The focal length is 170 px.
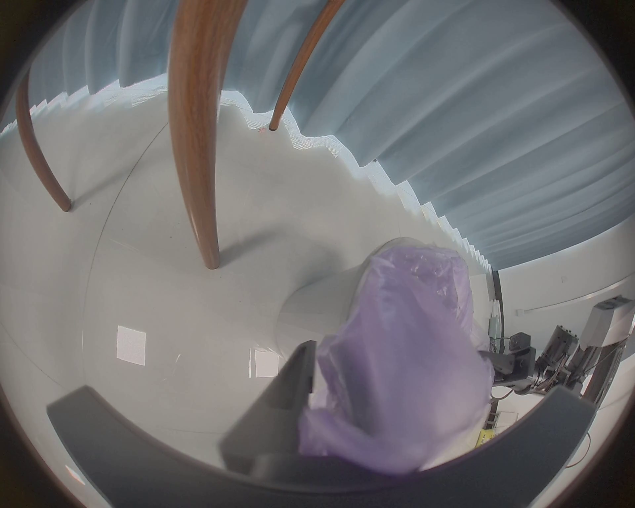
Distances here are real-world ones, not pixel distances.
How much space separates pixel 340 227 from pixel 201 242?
347 millimetres

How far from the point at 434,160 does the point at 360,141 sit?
10.03 inches

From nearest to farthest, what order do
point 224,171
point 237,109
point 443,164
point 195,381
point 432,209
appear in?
point 195,381 → point 224,171 → point 237,109 → point 443,164 → point 432,209

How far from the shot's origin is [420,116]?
1.115 ft

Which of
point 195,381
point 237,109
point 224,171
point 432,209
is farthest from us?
point 432,209

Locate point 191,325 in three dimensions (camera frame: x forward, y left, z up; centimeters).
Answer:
(23.5, 21.0, -11.9)

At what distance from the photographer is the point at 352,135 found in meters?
0.461

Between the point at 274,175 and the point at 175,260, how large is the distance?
0.945ft

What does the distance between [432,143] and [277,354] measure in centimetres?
70.0

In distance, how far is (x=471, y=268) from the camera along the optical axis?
1.045 m

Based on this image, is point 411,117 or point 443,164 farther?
point 443,164

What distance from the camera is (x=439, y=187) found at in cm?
57.0

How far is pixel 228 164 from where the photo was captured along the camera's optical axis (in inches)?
13.24

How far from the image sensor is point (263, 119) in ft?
1.378

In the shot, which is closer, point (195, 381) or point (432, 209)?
point (195, 381)

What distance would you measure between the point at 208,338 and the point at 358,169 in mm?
653

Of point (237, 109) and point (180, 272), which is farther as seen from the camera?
point (237, 109)

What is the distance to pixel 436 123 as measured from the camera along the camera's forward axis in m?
0.362

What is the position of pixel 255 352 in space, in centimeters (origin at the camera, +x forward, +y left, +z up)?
(27.5, 11.1, -17.7)

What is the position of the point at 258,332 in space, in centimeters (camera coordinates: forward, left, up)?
(28.7, 10.7, -14.2)

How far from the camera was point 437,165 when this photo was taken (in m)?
0.518

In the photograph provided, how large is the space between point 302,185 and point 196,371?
460 millimetres

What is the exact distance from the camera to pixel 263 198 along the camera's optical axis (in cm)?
36.1
